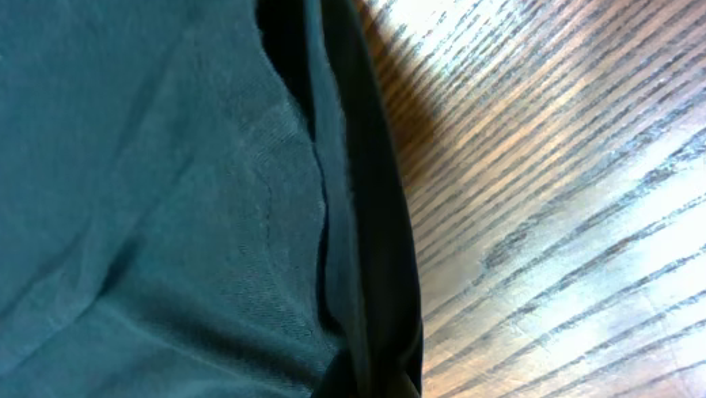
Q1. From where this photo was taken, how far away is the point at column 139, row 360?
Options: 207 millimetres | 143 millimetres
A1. 207 millimetres

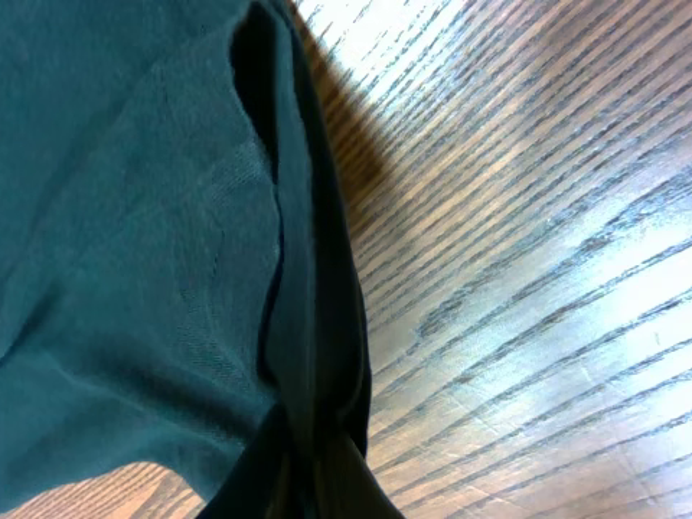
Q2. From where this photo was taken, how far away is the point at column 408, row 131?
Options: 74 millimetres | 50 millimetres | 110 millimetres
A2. 110 millimetres

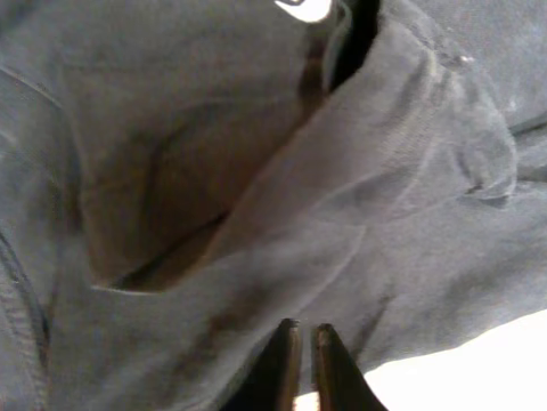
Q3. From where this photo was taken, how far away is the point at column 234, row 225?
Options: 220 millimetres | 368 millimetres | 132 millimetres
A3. 132 millimetres

